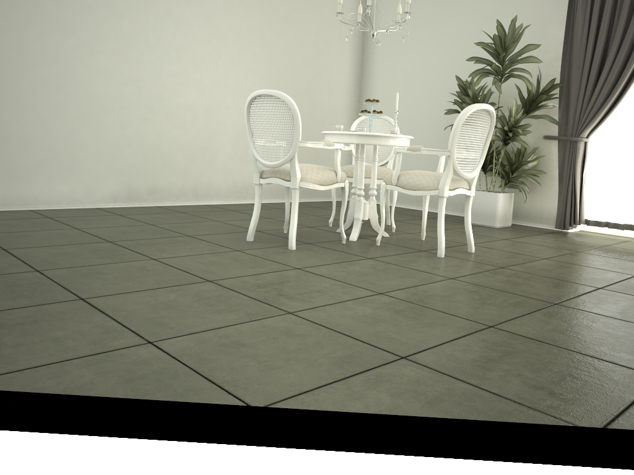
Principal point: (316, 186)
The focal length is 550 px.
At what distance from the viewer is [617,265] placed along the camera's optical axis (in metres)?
3.83

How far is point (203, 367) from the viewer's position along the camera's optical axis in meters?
1.66

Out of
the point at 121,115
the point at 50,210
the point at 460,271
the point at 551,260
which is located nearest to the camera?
the point at 460,271

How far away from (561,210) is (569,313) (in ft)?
10.4

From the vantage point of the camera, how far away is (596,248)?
4557 millimetres

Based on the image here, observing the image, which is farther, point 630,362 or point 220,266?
point 220,266

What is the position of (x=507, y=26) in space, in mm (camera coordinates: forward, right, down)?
(6064, 2112, -1766)

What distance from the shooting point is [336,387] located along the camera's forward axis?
62.0 inches

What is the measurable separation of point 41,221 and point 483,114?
3.41 meters

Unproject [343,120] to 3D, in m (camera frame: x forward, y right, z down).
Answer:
(7.49, 0.37, -0.89)

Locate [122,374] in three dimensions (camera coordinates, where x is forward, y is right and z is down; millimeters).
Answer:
(1576, -560, 544)

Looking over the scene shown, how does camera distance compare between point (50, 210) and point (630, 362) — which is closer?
point (630, 362)

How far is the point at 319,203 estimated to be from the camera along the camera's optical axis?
7.02 meters

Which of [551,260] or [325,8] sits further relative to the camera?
[325,8]

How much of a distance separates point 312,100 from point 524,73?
258 cm

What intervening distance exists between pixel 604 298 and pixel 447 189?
1.22 metres

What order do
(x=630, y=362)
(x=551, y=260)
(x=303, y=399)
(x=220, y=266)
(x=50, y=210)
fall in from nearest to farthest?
(x=303, y=399) → (x=630, y=362) → (x=220, y=266) → (x=551, y=260) → (x=50, y=210)

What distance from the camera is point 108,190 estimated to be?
534cm

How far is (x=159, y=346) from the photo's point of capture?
1806 millimetres

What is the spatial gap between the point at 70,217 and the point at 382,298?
3075mm

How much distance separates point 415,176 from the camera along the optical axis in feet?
12.7

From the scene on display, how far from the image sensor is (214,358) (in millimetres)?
1735

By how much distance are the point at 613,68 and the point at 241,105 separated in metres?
3.82
